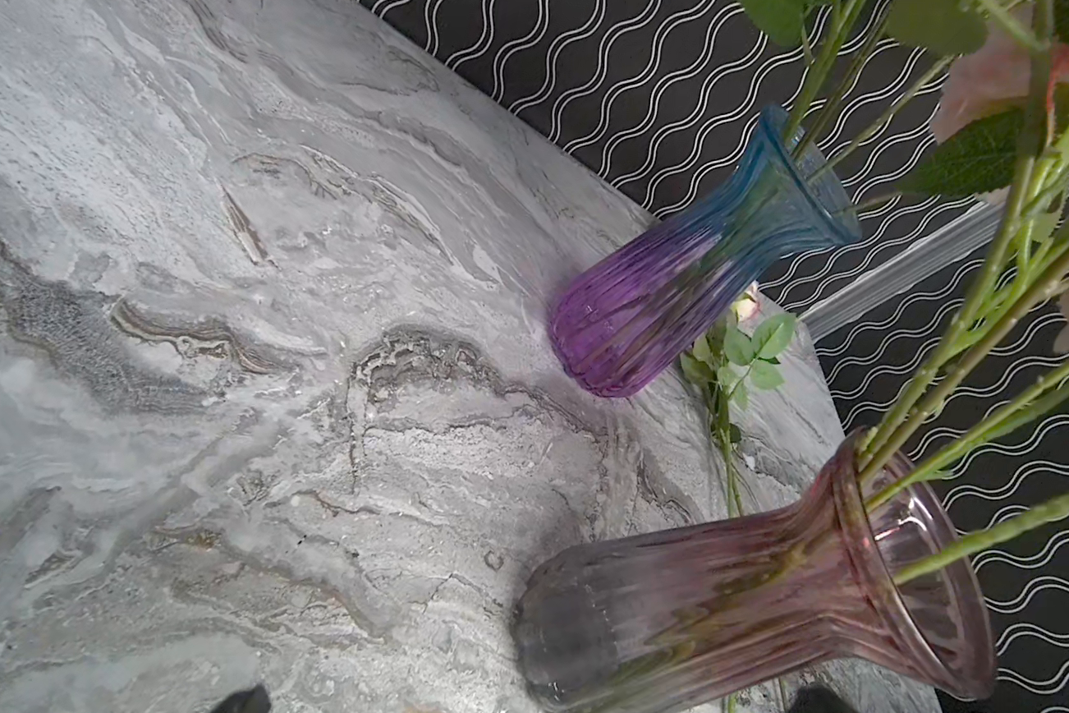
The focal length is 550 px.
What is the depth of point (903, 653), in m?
0.186
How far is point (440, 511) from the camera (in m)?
0.337
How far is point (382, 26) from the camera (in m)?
0.516
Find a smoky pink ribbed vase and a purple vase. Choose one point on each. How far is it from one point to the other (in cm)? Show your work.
Smoky pink ribbed vase: at (665, 618), depth ≈ 26.2 cm
Purple vase: at (638, 307), depth ≈ 41.7 cm
Difference in the image plane ≈ 16.9 cm
Depth difference = 41.7 - 26.2 = 15.5 cm
Total distance = sqrt(difference in the image plane^2 + depth difference^2) = sqrt(16.9^2 + 15.5^2) = 22.9 cm
